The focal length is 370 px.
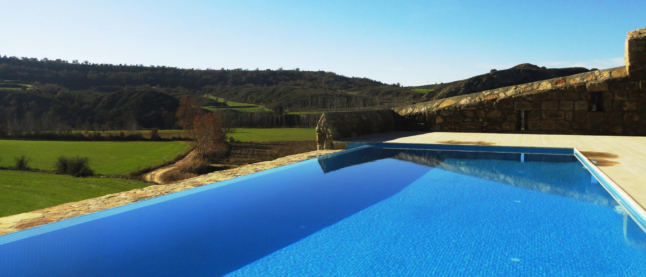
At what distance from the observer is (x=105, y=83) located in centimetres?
6688

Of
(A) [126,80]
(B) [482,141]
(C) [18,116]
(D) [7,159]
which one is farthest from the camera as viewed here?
(A) [126,80]

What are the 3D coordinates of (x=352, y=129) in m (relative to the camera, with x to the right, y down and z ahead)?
(0.61, -0.19, 7.64)

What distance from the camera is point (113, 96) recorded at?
6019 centimetres

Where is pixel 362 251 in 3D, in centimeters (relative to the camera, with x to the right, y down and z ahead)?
(23, 66, 215)

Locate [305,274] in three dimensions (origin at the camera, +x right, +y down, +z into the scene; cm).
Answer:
(-9, 70, 189)

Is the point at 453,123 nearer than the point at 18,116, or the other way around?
the point at 453,123

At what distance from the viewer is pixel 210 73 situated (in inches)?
2995

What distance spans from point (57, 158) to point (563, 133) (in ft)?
135

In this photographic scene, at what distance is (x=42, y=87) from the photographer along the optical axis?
5734cm

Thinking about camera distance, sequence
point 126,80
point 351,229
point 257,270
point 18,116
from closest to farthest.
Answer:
point 257,270 → point 351,229 → point 18,116 → point 126,80

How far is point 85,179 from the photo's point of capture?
3039cm

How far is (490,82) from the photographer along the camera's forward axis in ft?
123

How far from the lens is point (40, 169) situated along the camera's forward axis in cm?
3192

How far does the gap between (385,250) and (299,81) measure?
72716mm

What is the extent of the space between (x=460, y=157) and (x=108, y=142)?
46.9m

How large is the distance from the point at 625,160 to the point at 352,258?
3799mm

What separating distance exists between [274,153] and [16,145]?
2960 centimetres

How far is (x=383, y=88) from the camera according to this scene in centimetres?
6406

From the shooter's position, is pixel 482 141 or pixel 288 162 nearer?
pixel 288 162

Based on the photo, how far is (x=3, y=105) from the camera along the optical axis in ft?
170

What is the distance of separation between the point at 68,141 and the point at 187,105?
46.8 ft

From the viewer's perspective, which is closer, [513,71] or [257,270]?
[257,270]
